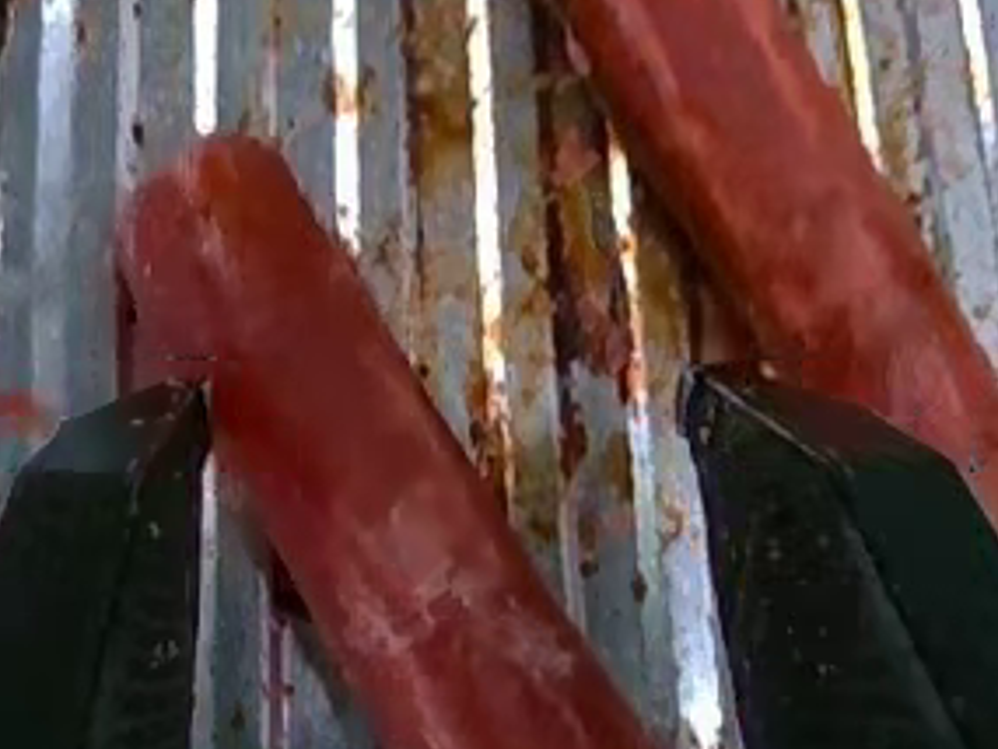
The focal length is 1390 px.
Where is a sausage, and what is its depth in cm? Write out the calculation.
Location: (516, 743)
Opposite edges: (375, 734), (564, 614)
Size in the image = √((564 − 375)² + (734 − 614)²) = 224 px
True size ≈ 1.8 cm
Distance from the camera = focal length × true size / size in the image = 1390 × 1.8 / 224 = 11.2 cm
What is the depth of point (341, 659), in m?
0.11
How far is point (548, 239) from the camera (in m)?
0.13
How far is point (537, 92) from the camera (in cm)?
13.5
